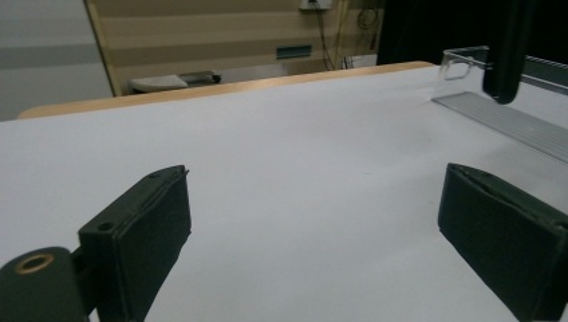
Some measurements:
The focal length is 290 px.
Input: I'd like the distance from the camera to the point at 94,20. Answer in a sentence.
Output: From where the picture was taken, the point at 94,20 is about 1149 mm away.
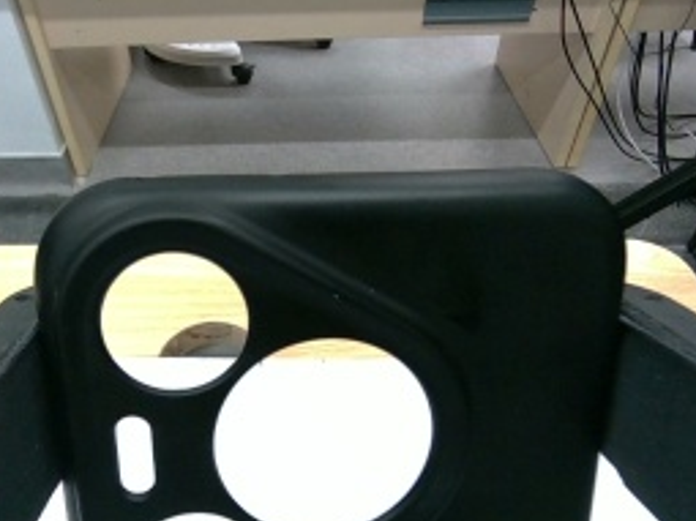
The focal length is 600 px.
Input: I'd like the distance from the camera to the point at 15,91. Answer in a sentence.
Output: From where the picture was taken, the point at 15,91 is about 1220 mm away.
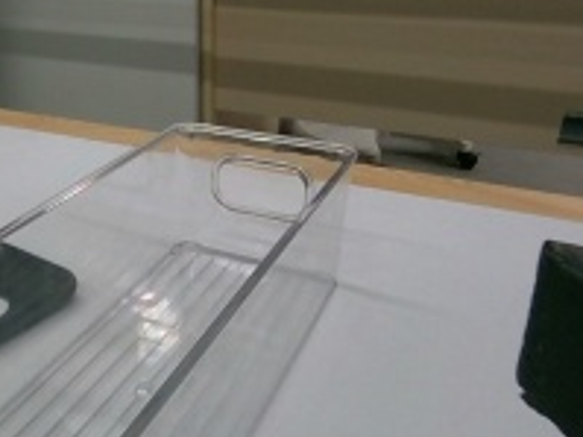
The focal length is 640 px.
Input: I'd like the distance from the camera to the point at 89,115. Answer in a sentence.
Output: From where the picture was taken, the point at 89,115 is about 1734 mm away.
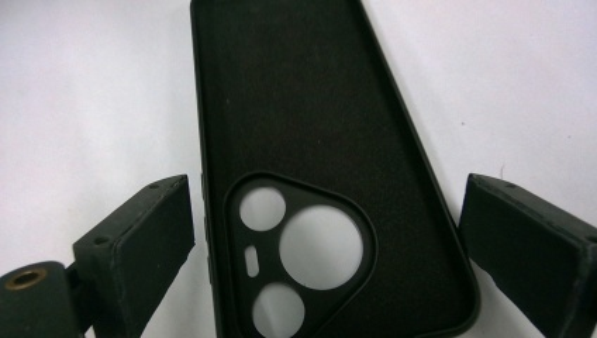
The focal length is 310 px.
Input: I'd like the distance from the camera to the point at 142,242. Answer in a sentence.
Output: From where the picture was taken, the point at 142,242 is about 66 mm away.
